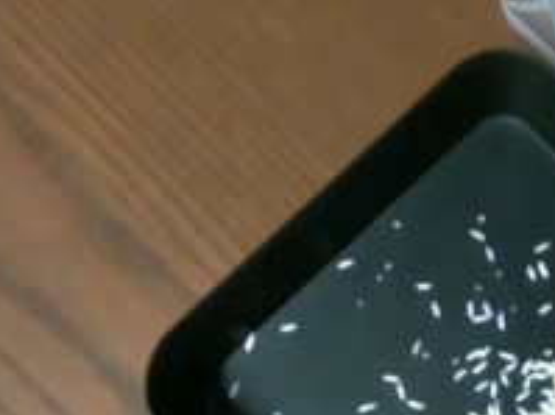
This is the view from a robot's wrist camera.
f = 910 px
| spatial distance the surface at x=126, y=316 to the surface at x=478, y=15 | 18.2 centimeters |
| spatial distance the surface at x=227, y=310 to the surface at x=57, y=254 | 7.2 centimeters |
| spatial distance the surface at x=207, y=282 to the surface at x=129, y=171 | 5.5 centimeters |
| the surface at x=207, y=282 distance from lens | 36.2 centimeters |
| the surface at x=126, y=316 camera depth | 36.6 centimeters |
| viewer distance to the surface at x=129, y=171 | 38.3 centimeters |
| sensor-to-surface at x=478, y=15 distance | 37.3 centimeters |
